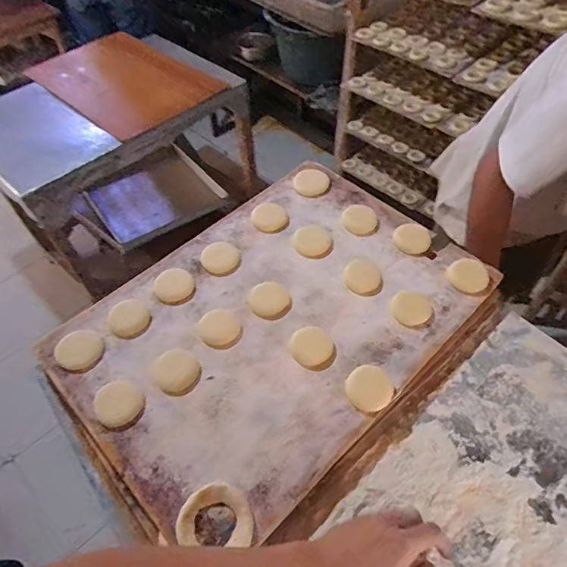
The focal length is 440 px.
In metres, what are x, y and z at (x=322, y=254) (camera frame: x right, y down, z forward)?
(0.066, -0.050, 0.745)

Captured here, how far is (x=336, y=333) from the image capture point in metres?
0.649

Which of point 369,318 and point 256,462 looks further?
point 369,318

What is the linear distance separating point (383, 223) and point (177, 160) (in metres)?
1.472

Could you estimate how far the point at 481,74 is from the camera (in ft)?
4.514

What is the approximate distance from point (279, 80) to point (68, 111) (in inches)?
38.68

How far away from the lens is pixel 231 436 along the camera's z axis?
565mm

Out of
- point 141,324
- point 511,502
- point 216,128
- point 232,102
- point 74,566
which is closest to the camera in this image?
point 74,566

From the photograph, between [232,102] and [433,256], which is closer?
[433,256]

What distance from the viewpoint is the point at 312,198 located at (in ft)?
2.677

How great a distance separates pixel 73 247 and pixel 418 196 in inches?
63.12

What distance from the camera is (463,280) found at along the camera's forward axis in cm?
69.2

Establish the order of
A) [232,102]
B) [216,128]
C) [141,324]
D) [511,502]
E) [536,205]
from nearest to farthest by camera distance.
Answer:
1. [511,502]
2. [141,324]
3. [536,205]
4. [232,102]
5. [216,128]

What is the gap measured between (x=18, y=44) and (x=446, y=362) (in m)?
2.703

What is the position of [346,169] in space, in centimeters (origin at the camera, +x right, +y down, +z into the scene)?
(29.5, -53.8, 206.7)

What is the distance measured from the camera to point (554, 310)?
1.710 m

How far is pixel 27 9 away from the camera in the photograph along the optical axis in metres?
1.851

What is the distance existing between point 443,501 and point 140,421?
0.397 metres

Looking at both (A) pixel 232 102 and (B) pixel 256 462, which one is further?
(A) pixel 232 102

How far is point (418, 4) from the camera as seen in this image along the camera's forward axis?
1.586 metres

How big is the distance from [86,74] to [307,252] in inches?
49.49

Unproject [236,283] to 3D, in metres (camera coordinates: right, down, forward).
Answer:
(-0.077, 0.001, 0.709)

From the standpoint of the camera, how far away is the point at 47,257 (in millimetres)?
2176
